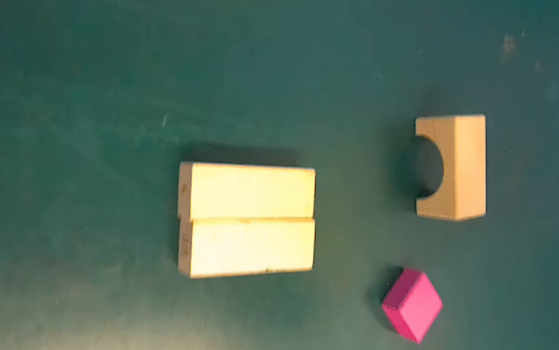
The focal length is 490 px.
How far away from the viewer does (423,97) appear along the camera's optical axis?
0.339 m

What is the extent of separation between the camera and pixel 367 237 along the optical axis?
314 millimetres

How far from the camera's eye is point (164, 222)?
0.229 m

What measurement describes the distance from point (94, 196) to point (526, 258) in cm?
35.0

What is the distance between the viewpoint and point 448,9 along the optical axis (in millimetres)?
349

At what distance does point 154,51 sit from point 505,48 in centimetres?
28.2

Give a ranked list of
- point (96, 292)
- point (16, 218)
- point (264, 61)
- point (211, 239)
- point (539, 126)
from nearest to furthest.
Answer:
point (16, 218), point (96, 292), point (211, 239), point (264, 61), point (539, 126)

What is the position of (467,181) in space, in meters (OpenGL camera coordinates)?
(0.111, -0.004, -0.321)

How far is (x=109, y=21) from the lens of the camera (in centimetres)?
20.6

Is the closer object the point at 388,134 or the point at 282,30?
the point at 282,30

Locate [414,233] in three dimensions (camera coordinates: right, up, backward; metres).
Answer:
(0.085, -0.036, -0.340)

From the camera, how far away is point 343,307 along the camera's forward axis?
0.305m

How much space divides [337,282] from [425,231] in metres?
0.082

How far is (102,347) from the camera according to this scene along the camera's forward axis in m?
0.214

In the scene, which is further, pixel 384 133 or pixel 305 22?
pixel 384 133

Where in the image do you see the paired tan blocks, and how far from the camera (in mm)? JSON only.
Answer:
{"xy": [246, 209], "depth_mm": 242}

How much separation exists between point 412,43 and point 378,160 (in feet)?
0.248

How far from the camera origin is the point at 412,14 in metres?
0.327
